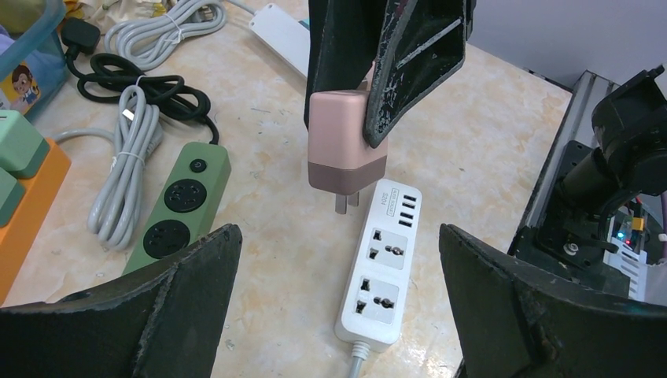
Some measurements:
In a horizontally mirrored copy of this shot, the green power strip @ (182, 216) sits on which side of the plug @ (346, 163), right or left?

Right.

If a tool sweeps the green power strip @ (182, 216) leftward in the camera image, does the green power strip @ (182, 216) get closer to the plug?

No.

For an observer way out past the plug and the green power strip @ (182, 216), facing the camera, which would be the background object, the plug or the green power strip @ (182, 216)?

The plug.

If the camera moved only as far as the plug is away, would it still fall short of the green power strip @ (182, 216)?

Yes.

